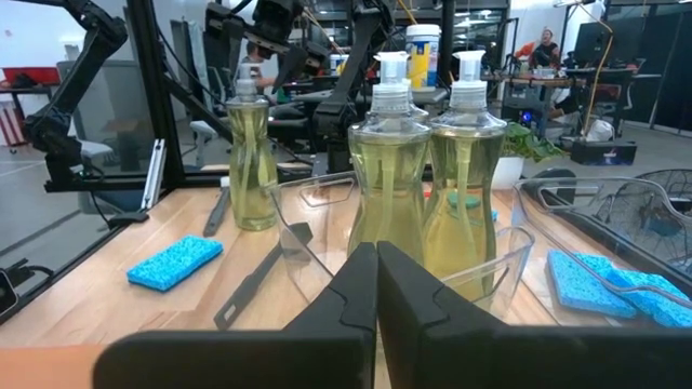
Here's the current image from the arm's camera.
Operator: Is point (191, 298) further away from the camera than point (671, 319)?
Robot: Yep
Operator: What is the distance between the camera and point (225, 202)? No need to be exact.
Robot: About 65 cm
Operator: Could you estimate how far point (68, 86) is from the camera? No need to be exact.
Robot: About 70 cm
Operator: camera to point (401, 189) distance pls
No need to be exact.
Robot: About 26 cm
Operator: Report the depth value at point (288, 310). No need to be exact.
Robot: About 37 cm
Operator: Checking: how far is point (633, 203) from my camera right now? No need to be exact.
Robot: About 51 cm
